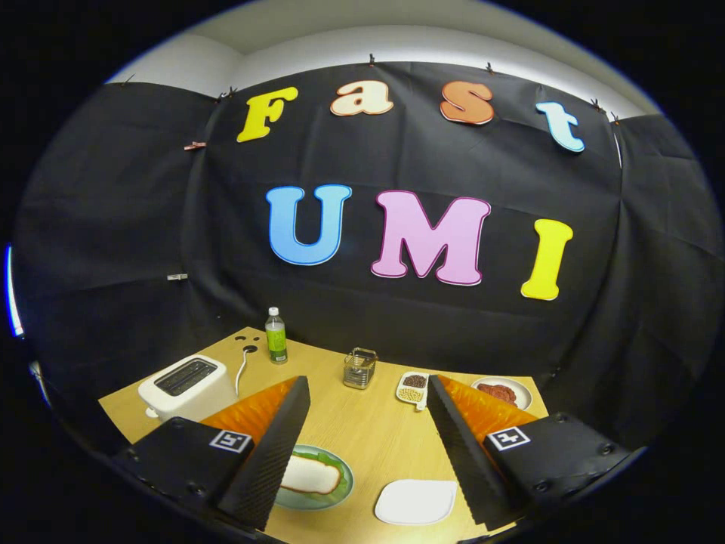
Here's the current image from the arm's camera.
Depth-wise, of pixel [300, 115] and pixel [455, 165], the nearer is pixel [455, 165].
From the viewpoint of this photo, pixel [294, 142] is 79.8 cm away.
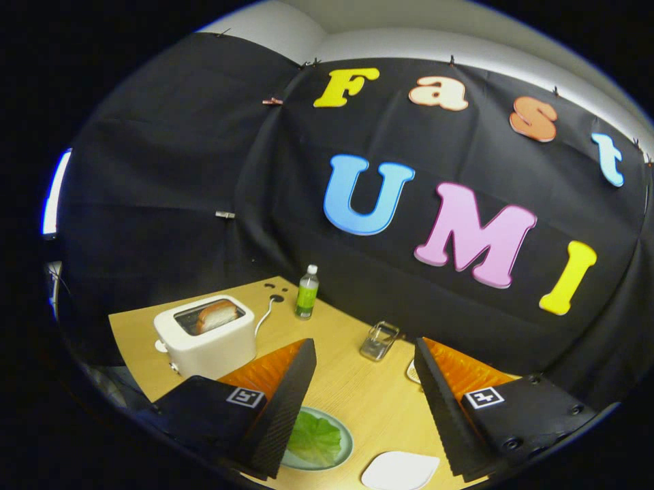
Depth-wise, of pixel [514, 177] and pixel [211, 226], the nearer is pixel [514, 177].
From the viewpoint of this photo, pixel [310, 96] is 90.4 cm away.
